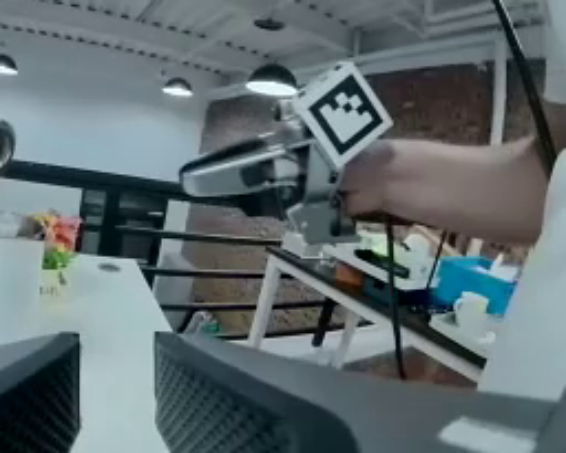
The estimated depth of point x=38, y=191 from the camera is 422 centimeters.
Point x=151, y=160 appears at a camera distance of 500 centimeters.
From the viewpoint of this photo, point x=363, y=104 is 29 centimeters away.
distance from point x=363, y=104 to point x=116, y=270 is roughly 79 centimeters
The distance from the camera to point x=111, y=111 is 443 centimeters.
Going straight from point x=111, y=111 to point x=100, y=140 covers 50 centimeters.
